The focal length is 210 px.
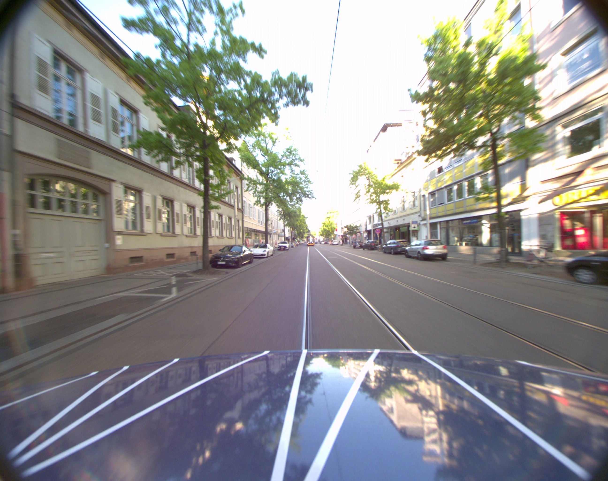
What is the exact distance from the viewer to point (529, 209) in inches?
513

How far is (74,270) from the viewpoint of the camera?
8.92 meters

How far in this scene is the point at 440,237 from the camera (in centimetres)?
2209

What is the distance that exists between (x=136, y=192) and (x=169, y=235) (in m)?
3.62

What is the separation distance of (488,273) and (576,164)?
24.2 feet

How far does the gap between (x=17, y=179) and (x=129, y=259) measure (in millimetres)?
5162

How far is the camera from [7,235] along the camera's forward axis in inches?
264

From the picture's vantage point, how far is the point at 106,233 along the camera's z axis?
10.2 m

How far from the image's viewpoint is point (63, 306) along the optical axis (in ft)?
19.6

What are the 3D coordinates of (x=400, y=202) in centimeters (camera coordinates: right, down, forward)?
(1391, -594, 3135)

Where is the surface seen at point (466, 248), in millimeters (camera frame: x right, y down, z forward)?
(13972, 517, 18459)

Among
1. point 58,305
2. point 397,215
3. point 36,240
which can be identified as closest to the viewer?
point 58,305

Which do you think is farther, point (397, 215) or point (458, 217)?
point (397, 215)

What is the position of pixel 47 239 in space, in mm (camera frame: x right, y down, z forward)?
(-9742, -119, 8060)

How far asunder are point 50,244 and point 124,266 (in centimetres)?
303

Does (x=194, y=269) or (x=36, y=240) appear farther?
(x=194, y=269)

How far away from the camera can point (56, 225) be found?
8363mm

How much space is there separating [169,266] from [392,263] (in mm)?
14885

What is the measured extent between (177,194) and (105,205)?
5.66 meters

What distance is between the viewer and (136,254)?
11625 millimetres

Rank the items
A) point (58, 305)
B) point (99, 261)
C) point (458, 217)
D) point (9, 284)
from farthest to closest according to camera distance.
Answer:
point (458, 217)
point (99, 261)
point (9, 284)
point (58, 305)

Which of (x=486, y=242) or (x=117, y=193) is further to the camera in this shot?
(x=486, y=242)

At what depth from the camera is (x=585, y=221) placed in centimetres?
1175
